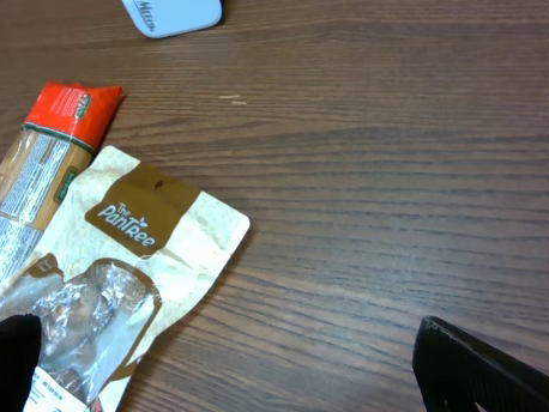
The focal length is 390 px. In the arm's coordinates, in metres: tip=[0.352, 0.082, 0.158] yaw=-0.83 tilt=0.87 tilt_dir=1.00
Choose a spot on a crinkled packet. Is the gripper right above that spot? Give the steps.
Crinkled packet: at (138, 243)
Going straight down, the gripper lands at: (303, 351)
Gap right in the picture: about -0.109 m
Gap up in the picture: about 0.071 m
Picture right, in the arm's axes = (cos(yaw), sin(yaw)) = (cos(-0.83), sin(-0.83)) = (0.675, -0.738)
Picture up, in the arm's axes = (-sin(yaw), cos(yaw)) = (0.738, 0.675)
Move = gap right * picture right + gap up * picture up = -0.109 * (0.675, -0.738) + 0.071 * (0.738, 0.675) = (-0.021, 0.128) m
Target = tip + move = (0.352, 0.082) + (-0.021, 0.128) = (0.331, 0.210) m
Length of the move = sqrt((-0.021)^2 + 0.128^2) = 0.130 m
Lined up (within 0.02 m)? 0.130 >= 0.02, so no
